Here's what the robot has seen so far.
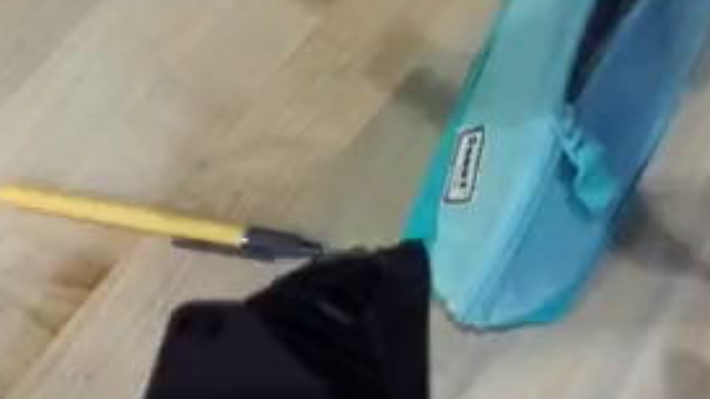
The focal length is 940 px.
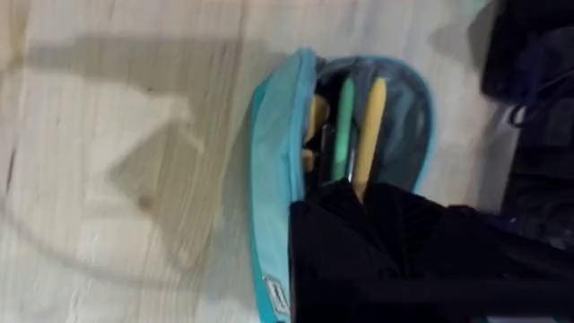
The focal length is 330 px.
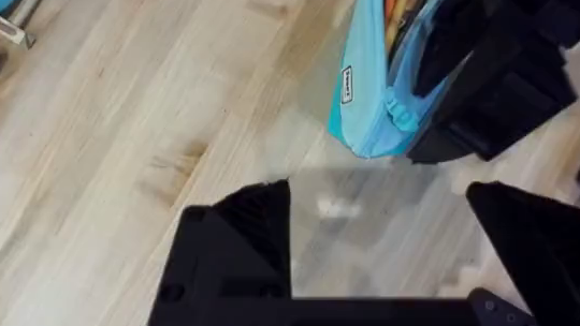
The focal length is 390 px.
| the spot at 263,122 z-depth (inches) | 15.6 |
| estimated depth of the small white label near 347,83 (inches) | 13.8 |
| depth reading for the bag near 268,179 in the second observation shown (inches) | 7.9 |
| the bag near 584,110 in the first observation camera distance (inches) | 13.5 |
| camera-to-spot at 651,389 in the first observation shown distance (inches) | 15.4 |
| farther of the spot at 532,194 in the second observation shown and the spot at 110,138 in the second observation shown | spot at 532,194 in the second observation shown |
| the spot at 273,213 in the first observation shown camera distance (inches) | 16.7 |
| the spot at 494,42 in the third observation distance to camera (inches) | 7.7 |
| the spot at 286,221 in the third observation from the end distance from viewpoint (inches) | 16.6 |
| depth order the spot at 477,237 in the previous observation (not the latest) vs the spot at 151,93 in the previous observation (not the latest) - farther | spot at 151,93 in the previous observation (not the latest) |
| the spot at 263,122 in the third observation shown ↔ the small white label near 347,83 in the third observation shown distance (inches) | 3.8 |
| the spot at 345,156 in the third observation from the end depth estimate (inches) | 17.0 |
